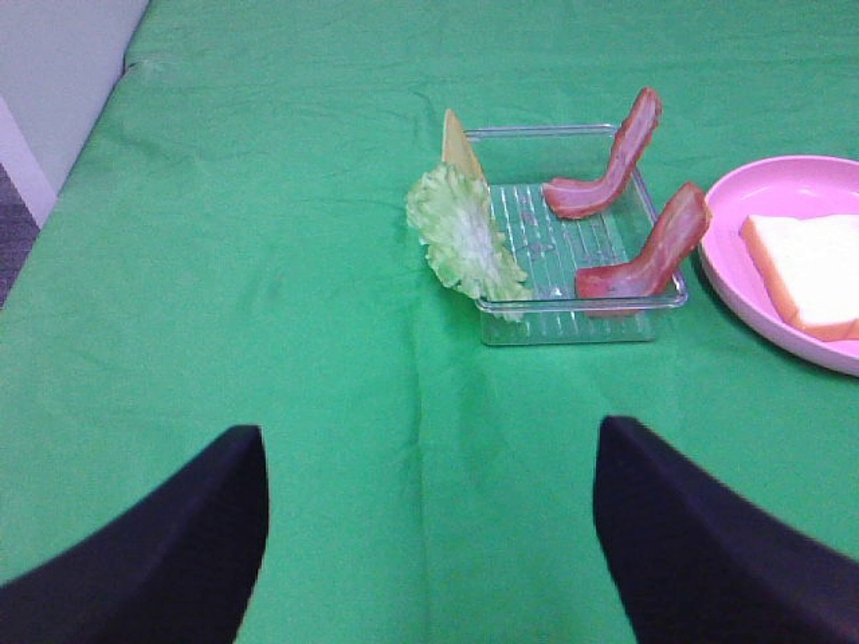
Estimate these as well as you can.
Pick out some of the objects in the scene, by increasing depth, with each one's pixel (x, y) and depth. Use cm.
1. green lettuce leaf: [466, 251], 42.9 cm
2. white bread slice: [808, 269], 46.3 cm
3. white bread slice: [457, 150], 49.0 cm
4. pink plate: [801, 187], 54.0 cm
5. clear plastic tray: [516, 161], 55.9 cm

